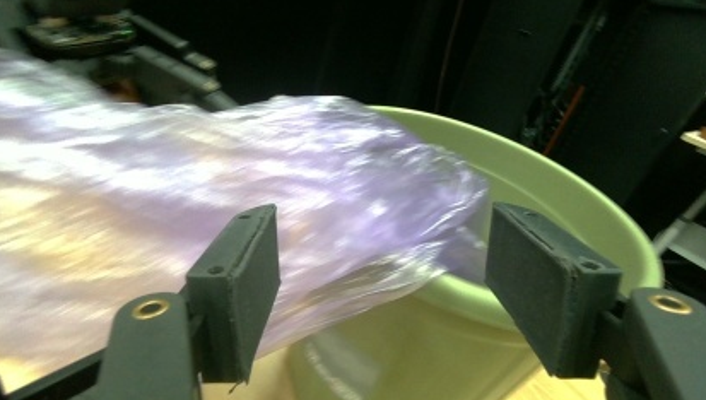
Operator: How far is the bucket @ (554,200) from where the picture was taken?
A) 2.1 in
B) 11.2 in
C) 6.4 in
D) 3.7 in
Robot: B
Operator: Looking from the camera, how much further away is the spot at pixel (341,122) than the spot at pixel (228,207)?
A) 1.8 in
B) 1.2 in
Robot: A
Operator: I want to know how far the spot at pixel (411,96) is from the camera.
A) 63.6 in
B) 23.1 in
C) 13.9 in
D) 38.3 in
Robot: A
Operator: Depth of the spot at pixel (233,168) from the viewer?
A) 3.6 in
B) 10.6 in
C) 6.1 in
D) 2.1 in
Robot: C
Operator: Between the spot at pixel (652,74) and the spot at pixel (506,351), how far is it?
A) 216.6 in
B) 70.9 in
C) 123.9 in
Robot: B
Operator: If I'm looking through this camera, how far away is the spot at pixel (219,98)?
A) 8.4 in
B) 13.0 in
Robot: A
